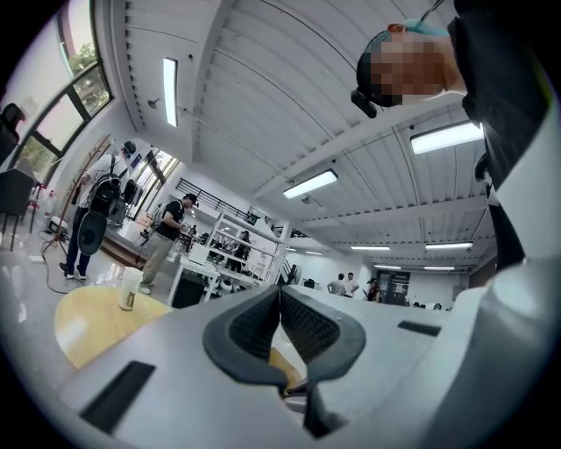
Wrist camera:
I want to know how far the point at (291,219) is from the point at (304,206). Report lengths in metres.
Looks like 0.89 metres.
Which of the point at (286,104) or the point at (291,219) is the shorter distance from the camera?
It's the point at (286,104).
Is the point at (253,120) or is the point at (304,206) the farther one from the camera?
The point at (304,206) is further away.
I'd like to know the distance between the point at (253,120) and the point at (286,104). Report lengths in metres.
They're about 0.58 metres apart.
From the camera's point of view, which is nearer: the point at (395,249) or the point at (339,195)?
The nearer one is the point at (339,195).
What's the z-distance of the point at (245,168) from the camera in metres?
Its depth is about 2.88 metres.
Can you estimate how far the point at (339,195) is from the point at (245,168) in metres?
Estimated: 2.17 metres.
